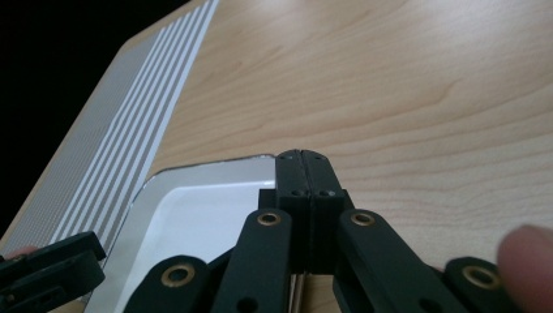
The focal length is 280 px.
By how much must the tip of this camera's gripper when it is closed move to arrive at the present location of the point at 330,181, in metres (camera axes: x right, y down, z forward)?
(0.007, 0.001, -0.031)

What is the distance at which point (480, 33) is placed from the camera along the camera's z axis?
16.6 cm

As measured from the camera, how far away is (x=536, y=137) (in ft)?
0.410

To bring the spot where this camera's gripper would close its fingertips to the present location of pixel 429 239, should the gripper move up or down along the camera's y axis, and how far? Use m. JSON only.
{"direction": "down", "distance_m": 0.031}

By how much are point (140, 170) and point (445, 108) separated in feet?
0.929

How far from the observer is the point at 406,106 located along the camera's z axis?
16.8 centimetres

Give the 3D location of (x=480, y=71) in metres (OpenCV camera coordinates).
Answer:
(0.112, -0.047, 0.154)

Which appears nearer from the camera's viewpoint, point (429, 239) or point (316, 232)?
point (316, 232)

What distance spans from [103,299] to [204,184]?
0.100m

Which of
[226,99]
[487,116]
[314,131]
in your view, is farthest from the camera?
[226,99]

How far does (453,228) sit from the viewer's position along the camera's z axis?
125 mm

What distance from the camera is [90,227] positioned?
0.299 metres

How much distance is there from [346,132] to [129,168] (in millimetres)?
250

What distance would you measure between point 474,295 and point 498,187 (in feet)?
0.321

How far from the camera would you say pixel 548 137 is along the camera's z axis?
0.123 m

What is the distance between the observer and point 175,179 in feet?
0.726

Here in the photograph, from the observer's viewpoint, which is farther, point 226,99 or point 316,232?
point 226,99

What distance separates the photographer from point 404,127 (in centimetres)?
16.2

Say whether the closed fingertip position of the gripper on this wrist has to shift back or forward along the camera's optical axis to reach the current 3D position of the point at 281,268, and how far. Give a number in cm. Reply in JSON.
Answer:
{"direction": "back", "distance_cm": 5.8}

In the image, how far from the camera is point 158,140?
0.314 m

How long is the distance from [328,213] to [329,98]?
0.145 metres

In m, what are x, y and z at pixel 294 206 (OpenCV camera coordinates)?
(0.005, 0.013, 0.075)

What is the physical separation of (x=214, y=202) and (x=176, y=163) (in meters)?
0.090

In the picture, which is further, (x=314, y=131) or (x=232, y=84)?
(x=232, y=84)

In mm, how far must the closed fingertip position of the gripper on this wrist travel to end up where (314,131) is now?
90

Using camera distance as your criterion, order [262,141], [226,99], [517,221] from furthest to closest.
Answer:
[226,99] > [262,141] > [517,221]

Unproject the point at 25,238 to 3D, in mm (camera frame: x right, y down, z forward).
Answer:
(-339, 111, 380)
